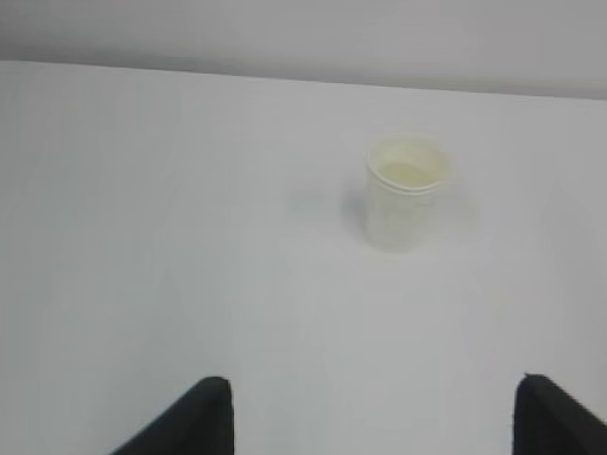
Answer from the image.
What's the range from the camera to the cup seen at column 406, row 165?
50.7 cm
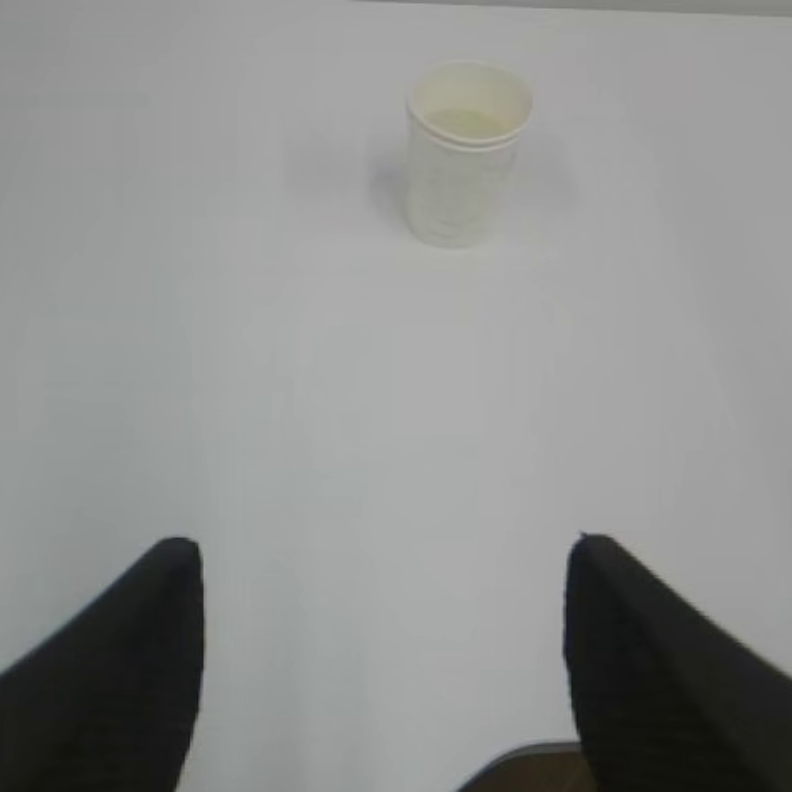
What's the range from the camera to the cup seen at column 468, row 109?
48.3 cm
